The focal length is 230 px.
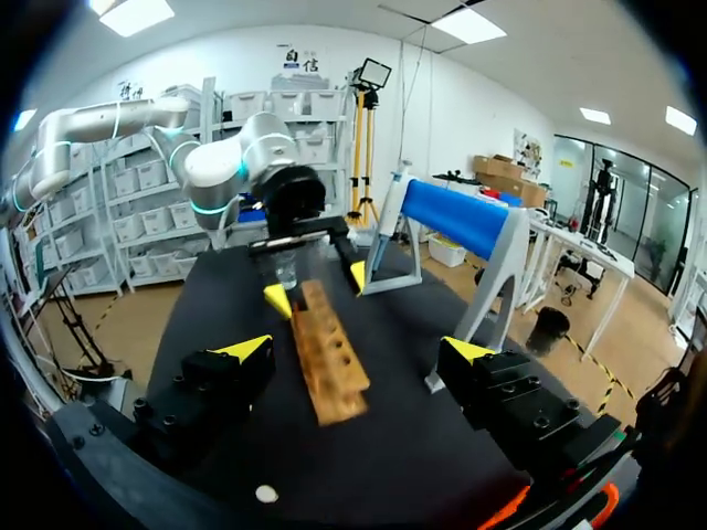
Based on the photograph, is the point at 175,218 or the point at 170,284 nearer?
the point at 175,218

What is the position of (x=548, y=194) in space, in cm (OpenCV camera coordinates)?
(438.0, -146.2, 389.3)

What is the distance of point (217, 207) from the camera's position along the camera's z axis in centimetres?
35.3

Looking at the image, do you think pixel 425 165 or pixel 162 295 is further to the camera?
pixel 425 165

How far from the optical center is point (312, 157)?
1.716 metres

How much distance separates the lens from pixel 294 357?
361mm

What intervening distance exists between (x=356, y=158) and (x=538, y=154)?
4.272 meters

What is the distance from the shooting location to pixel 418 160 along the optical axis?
8.781ft

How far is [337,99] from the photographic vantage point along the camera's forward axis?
1580 millimetres

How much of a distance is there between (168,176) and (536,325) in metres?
3.027

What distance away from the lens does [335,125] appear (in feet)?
6.625

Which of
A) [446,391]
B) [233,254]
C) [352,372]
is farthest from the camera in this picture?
[233,254]

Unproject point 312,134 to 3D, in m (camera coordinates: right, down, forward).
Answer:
(-0.350, -0.942, 1.567)

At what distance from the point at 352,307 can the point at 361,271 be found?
0.225 m

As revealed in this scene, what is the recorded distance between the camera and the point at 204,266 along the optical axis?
0.625 metres

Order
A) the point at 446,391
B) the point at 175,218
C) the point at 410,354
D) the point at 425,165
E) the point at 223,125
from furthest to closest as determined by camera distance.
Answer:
the point at 425,165 → the point at 175,218 → the point at 223,125 → the point at 410,354 → the point at 446,391

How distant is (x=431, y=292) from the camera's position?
21.50 inches

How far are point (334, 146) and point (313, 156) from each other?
0.530 meters

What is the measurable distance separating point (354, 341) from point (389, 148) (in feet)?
8.308

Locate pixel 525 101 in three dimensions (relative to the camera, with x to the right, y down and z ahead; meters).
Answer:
(3.243, -3.057, 2.847)

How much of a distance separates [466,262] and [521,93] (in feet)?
11.189

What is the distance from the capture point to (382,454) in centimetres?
21.3

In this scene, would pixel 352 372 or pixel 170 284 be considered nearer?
pixel 352 372
